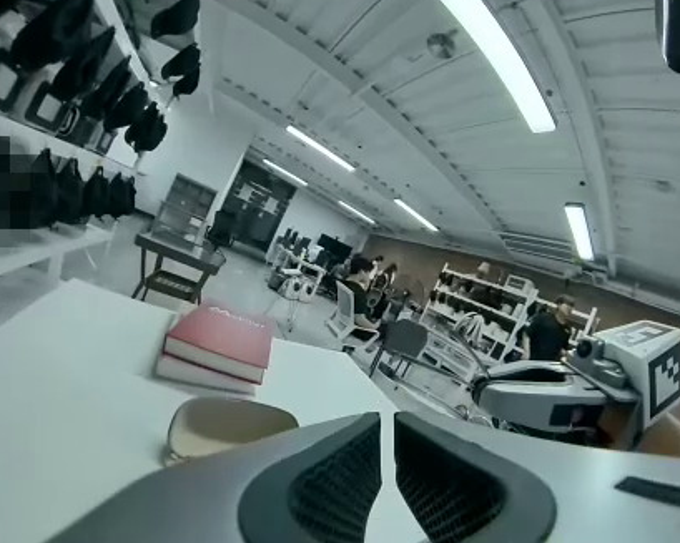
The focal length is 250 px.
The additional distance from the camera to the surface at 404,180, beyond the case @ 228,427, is 3.91 meters.
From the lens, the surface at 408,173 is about 3.89 meters away.
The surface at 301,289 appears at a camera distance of 4.40 meters.
